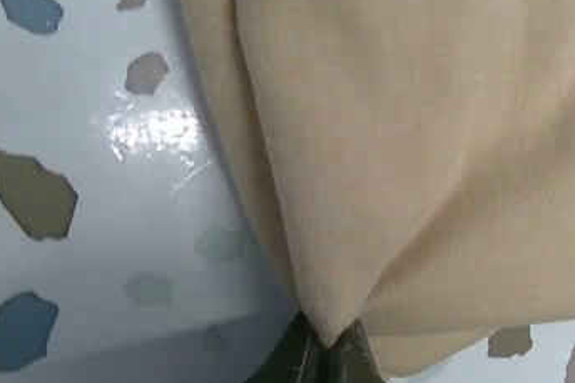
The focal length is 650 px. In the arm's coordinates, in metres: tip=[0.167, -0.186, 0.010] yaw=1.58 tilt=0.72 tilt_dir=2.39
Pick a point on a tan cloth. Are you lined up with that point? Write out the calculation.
Tan cloth: at (527, 59)
Spot straight below the gripper: (318, 321)
Gap right in the image ≈ 0.055 m
Gap up in the image ≈ 0.058 m
Image right, in the arm's axes = (cos(yaw), sin(yaw)) = (cos(1.58), sin(1.58)) = (-0.009, 1.000)
Image up, in the arm's axes = (-sin(yaw), cos(yaw)) = (-1.000, -0.009)
Move = gap right × image right + gap up × image up = 0.055 × (-0.009, 1.000) + 0.058 × (-1.000, -0.009) = (-0.058, 0.054) m
Target = tip + move = (0.167, -0.186) + (-0.058, 0.054) = (0.109, -0.132) m
Length of the move = √((-0.058)² + 0.054²) = 0.079 m
Lined up (within 0.02 m)? 0.079 ≥ 0.02, so no
